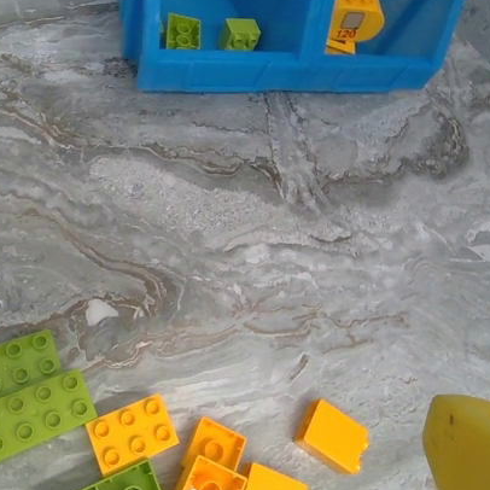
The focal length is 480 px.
**Question:** Which side, left or right, should the arm veer to avoid clipping the loose bricks?
**Answer:** Right

**Question:** Suppose someone pokes the loose bricks so it slides left in the picture; does it go away from the centre or toward the centre of the frame?
**Answer:** Away from the centre

